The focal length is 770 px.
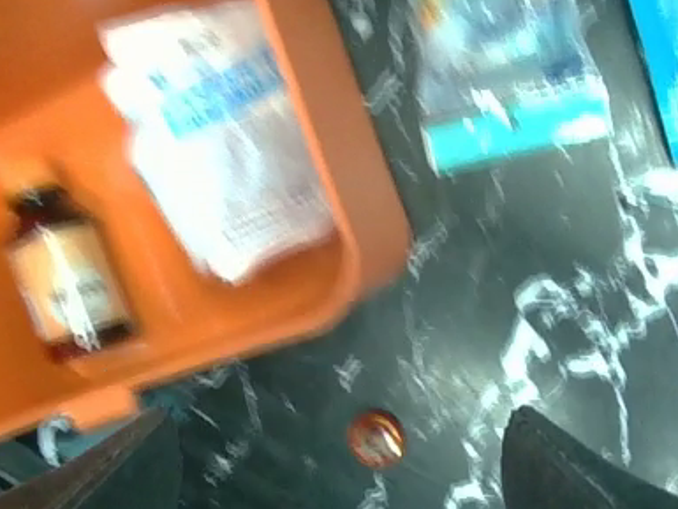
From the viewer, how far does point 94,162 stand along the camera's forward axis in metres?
0.400

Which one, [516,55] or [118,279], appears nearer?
[516,55]

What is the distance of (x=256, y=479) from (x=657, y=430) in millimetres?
199

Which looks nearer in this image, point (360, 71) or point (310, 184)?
point (310, 184)

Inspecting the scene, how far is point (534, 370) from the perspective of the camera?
348 millimetres

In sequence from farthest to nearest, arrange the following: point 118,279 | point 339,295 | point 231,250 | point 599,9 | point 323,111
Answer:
point 118,279
point 599,9
point 231,250
point 323,111
point 339,295

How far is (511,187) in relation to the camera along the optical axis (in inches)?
13.60

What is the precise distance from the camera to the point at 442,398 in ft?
1.183

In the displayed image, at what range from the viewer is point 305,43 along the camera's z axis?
277 mm

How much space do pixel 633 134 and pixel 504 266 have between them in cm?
7.8

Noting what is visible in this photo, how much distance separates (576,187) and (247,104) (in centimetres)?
14.7

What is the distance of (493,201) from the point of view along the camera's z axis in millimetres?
348

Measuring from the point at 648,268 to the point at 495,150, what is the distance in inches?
3.33

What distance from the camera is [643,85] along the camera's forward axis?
0.328 meters

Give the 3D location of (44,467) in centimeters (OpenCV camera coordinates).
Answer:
(-16.8, 12.2, 42.8)

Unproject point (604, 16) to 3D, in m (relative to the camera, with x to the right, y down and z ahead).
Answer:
(0.113, -0.100, 0.331)

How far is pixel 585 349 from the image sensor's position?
0.341m

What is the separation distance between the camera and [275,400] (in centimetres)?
38.4

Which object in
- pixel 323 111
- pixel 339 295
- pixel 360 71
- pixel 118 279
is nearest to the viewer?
pixel 339 295

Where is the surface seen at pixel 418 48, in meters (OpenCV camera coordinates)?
(0.036, -0.092, 0.352)

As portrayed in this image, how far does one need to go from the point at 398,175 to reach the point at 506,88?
6.1cm

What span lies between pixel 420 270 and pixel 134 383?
0.492 feet

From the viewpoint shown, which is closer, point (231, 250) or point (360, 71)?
point (231, 250)
